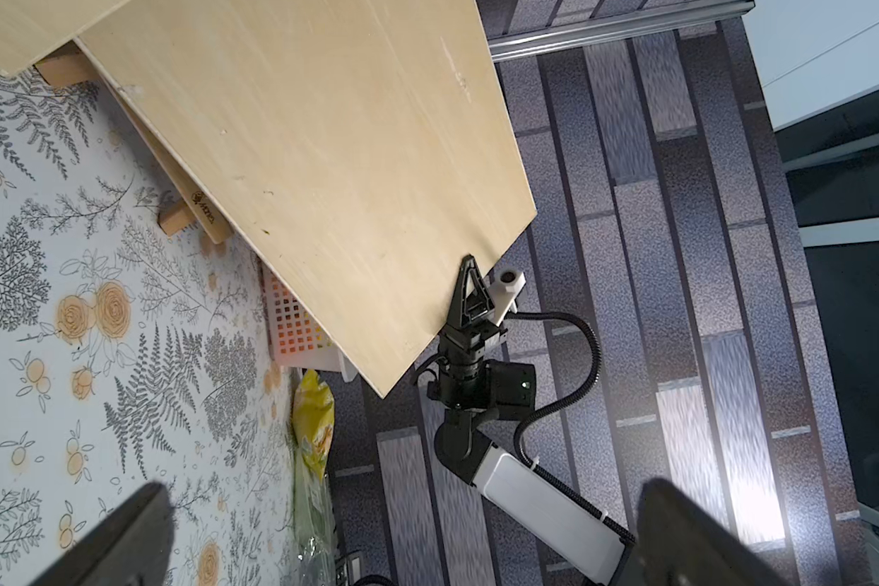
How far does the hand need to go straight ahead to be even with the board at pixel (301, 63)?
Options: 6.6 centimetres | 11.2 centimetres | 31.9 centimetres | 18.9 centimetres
31.9 centimetres
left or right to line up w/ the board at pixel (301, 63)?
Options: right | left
left
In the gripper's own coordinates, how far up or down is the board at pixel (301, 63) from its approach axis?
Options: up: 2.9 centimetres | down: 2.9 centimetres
up: 2.9 centimetres
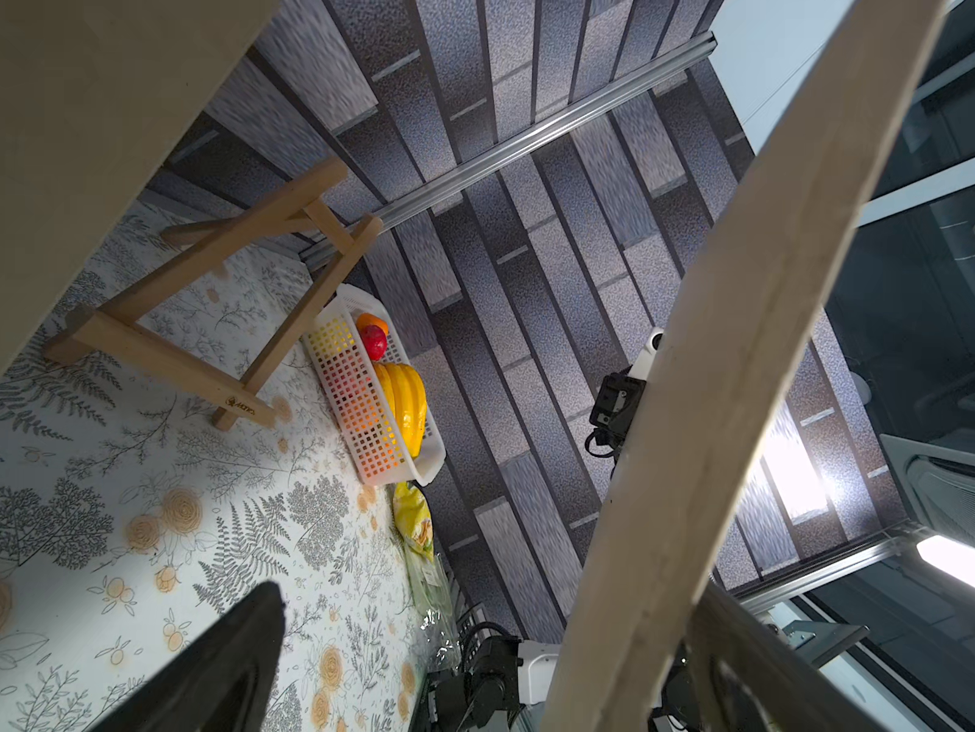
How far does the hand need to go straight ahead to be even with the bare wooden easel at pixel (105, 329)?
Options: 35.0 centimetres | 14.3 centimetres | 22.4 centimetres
22.4 centimetres
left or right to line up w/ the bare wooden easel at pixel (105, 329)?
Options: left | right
left
